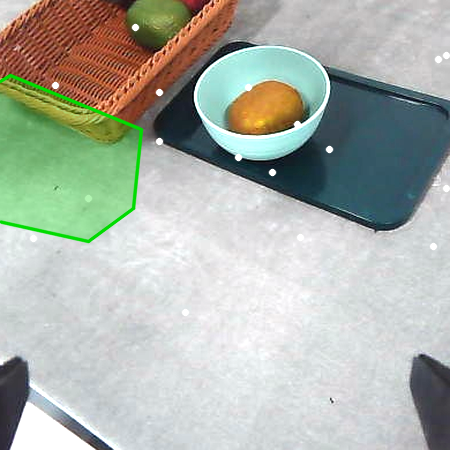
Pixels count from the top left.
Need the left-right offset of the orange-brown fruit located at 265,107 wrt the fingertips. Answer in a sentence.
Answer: The horizontal offset in the image from the tool tip to the orange-brown fruit located at 265,107 is 4.1 cm right.
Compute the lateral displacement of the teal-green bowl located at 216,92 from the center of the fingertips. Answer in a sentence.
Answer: I need to move sideways to line up with the teal-green bowl located at 216,92, and the move is 0.3 cm left.
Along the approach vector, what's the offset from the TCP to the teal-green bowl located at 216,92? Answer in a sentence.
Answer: The approach depth from the fingertips to the teal-green bowl located at 216,92 is about 40.8 cm.
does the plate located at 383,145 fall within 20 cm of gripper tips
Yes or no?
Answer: No.
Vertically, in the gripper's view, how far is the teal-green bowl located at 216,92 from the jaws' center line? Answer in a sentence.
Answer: The end-effector-frame vertical offset from the gripper line to the teal-green bowl located at 216,92 comes out to 3.1 cm up.
